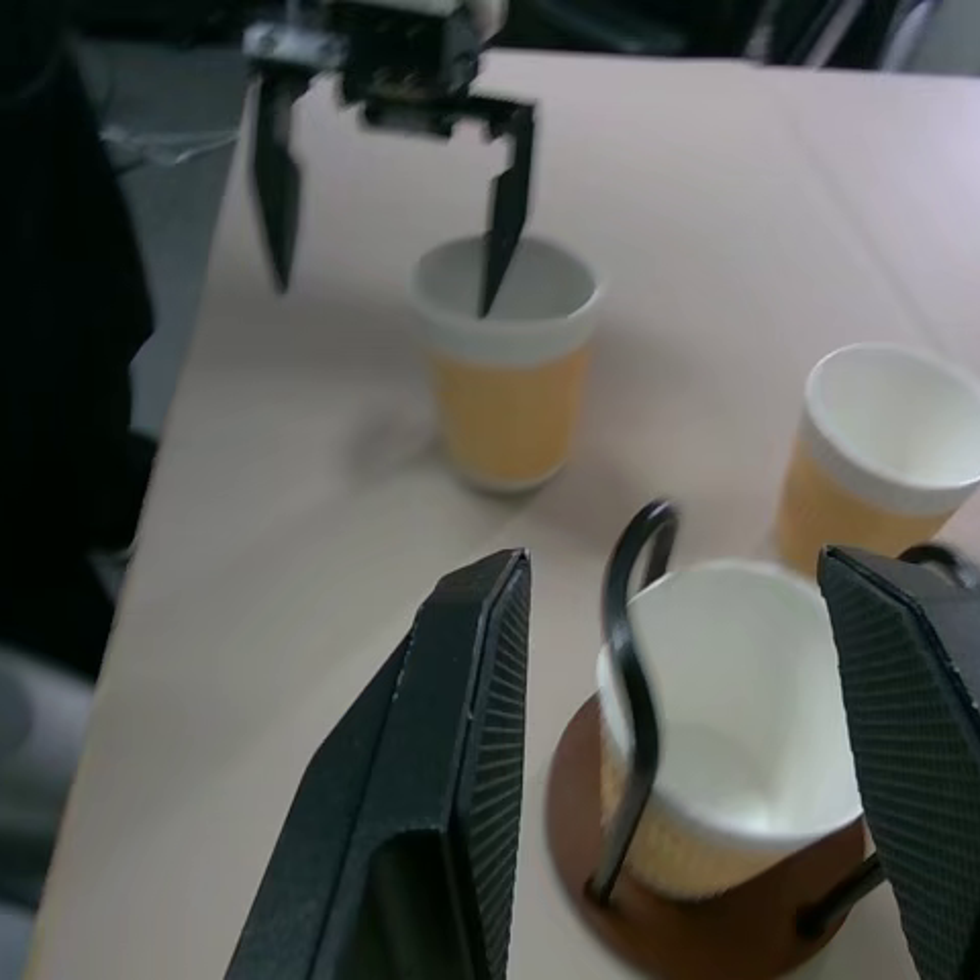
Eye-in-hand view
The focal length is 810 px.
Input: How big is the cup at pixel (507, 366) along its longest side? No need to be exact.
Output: It's 0.08 m long.
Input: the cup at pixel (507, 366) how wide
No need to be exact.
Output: Maybe 0.06 m.
